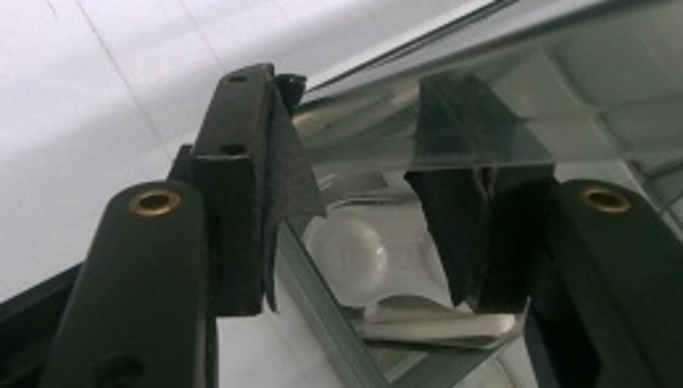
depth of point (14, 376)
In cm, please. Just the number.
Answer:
6.4
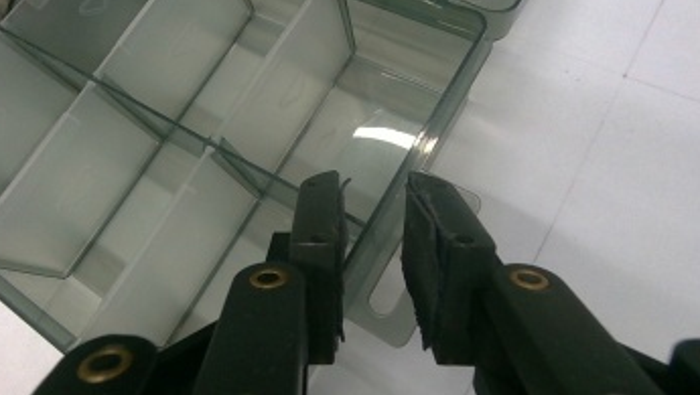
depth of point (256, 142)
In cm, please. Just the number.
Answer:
13.5
